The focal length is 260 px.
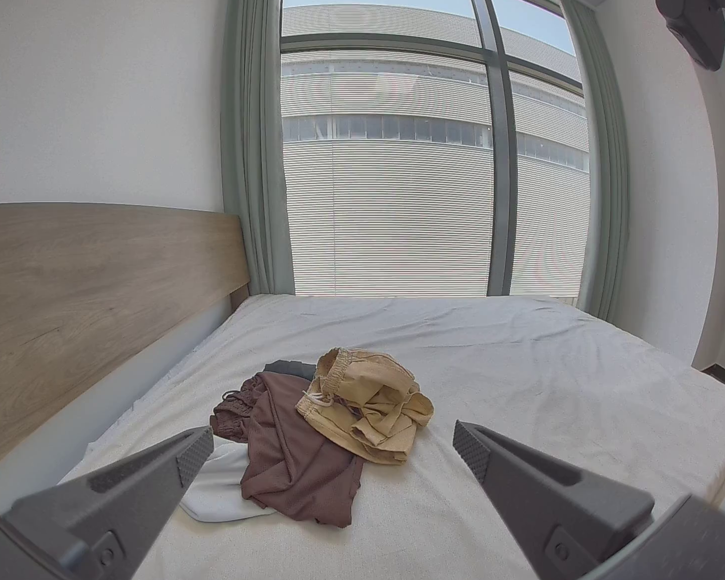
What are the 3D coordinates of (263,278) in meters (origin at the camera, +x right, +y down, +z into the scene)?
(-0.568, -0.069, 1.413)

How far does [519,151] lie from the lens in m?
1.47

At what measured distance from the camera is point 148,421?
0.39 m

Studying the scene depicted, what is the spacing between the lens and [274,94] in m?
1.16

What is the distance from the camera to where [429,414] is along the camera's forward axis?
50.9cm

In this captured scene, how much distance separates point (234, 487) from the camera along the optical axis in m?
0.29

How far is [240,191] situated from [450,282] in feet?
4.64

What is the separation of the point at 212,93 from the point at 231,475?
1.62 m

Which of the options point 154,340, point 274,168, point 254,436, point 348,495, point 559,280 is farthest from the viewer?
point 559,280

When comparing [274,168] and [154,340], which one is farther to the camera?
[274,168]

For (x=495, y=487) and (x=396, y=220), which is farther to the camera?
(x=396, y=220)

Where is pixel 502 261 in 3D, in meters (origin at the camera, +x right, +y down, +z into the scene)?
(0.925, -0.193, 1.622)

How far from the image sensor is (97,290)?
0.40 metres

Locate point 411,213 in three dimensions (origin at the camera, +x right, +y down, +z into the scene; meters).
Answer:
(0.307, -0.474, 1.587)

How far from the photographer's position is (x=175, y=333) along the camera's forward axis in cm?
71.1

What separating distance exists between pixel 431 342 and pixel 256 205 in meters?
1.11

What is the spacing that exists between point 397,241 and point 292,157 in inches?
32.53

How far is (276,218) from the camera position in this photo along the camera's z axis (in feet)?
4.38

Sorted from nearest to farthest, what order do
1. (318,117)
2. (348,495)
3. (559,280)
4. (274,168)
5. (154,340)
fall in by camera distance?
(348,495)
(154,340)
(274,168)
(318,117)
(559,280)

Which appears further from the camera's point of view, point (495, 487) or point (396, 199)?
point (396, 199)

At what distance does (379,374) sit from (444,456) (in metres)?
0.20

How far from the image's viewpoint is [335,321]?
1073mm

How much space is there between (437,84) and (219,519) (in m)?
2.16
